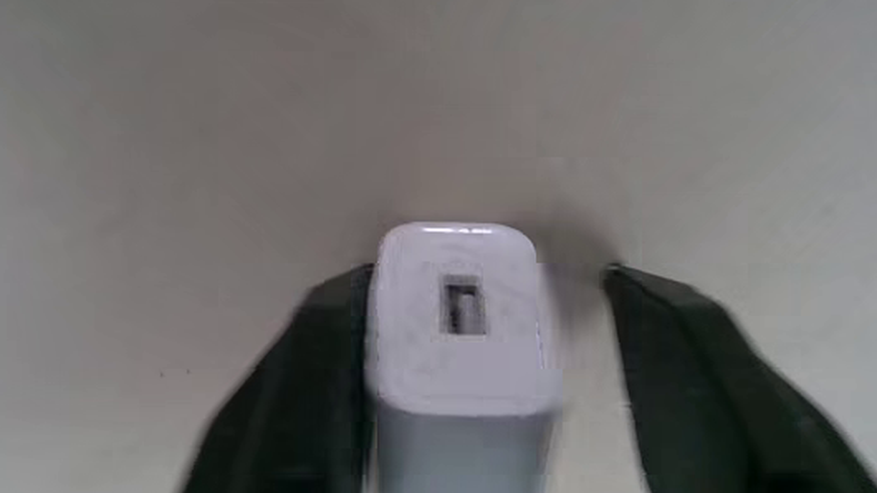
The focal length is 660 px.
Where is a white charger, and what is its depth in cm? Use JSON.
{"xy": [465, 386], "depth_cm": 7.8}
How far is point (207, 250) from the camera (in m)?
0.099
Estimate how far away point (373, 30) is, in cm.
8.0
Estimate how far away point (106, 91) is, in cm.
8.4
